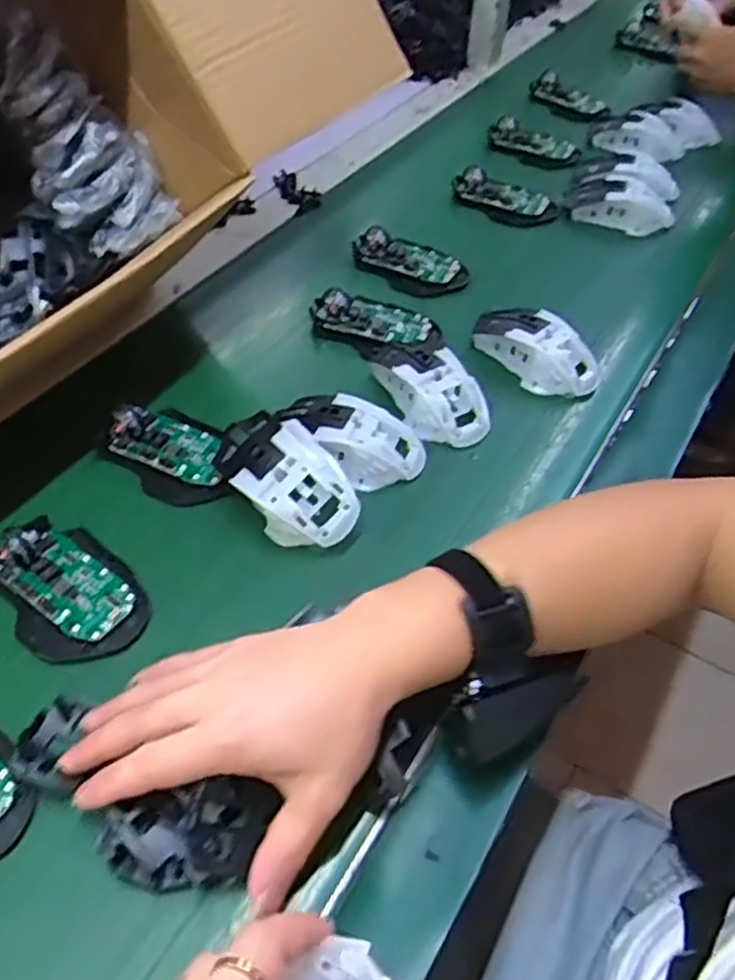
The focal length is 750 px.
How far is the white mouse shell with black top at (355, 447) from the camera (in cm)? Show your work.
Opposite edges: (315, 396), (406, 482)
Real size ≈ 9.3 cm
Size in the image = √((406 − 315)² + (482 − 396)²) = 125 px
Distance = focal length × real size ÷ size in the image = 750 × 9.3 ÷ 125 = 55.8 cm
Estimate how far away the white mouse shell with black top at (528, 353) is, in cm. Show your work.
Opposite edges: (490, 311), (589, 395)
Real size ≈ 11.0 cm
Size in the image = √((589 − 490)² + (395 − 311)²) = 130 px
Distance = focal length × real size ÷ size in the image = 750 × 11.0 ÷ 130 = 63.5 cm
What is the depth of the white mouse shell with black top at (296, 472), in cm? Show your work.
Opposite edges: (242, 420), (336, 545)
Real size ≈ 10.7 cm
Size in the image = √((336 − 242)² + (545 − 420)²) = 156 px
Distance = focal length × real size ÷ size in the image = 750 × 10.7 ÷ 156 = 51.4 cm
